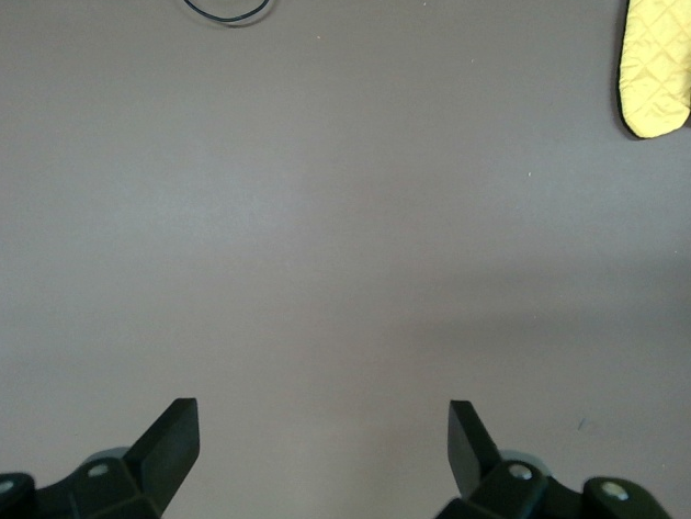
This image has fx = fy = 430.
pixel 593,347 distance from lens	61.8 cm
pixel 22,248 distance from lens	63.0 cm
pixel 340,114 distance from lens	60.7 cm
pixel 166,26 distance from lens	60.7 cm
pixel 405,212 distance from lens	61.2 cm
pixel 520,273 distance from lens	61.4 cm
